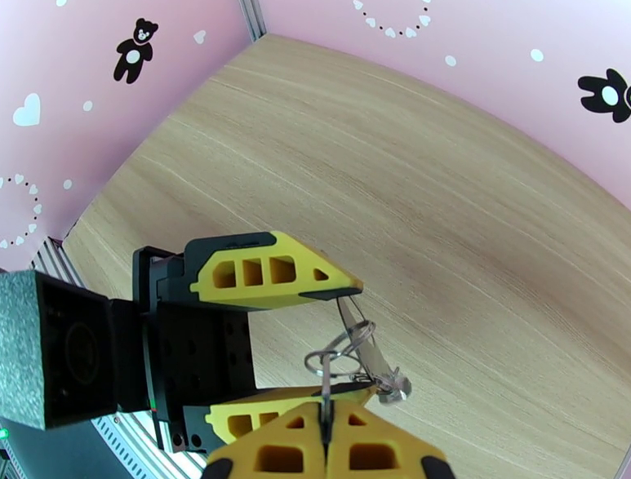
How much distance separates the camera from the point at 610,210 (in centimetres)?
43.3

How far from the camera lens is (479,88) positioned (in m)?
0.53

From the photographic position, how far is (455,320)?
1.346ft

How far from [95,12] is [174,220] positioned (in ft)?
1.55

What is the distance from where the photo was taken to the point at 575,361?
0.35m

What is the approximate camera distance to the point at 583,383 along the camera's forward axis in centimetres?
33.4

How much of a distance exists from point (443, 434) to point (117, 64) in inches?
33.89

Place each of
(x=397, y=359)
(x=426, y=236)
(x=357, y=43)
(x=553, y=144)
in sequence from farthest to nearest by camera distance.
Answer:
1. (x=357, y=43)
2. (x=553, y=144)
3. (x=426, y=236)
4. (x=397, y=359)

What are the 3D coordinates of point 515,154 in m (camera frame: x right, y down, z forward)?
(0.345, -0.149, 0.504)

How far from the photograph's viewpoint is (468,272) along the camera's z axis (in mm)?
434

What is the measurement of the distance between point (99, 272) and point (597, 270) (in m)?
0.85

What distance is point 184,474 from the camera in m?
0.36

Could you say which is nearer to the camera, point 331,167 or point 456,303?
point 456,303

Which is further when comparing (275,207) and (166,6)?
(166,6)

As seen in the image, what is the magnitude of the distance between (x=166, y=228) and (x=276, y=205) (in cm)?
19.2

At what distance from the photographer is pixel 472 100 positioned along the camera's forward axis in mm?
565

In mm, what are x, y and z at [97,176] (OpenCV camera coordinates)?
(-497, -145, 649)

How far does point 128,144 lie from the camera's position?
680 mm

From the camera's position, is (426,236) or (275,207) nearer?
(426,236)

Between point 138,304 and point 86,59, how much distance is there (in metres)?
0.64

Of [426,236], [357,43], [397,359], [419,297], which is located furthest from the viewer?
[357,43]

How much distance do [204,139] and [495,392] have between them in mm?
635

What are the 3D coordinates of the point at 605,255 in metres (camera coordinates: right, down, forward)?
(0.478, 0.023, 0.404)
